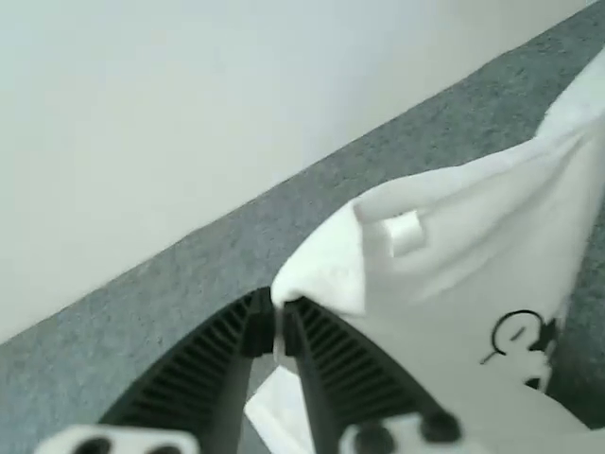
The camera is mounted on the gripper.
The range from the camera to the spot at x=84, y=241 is 49.0 centimetres.
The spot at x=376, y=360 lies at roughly 9.4 centimetres from the camera.
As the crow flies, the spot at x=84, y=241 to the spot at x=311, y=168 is 27.6 centimetres.
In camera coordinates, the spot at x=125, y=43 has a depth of 36.2 centimetres.
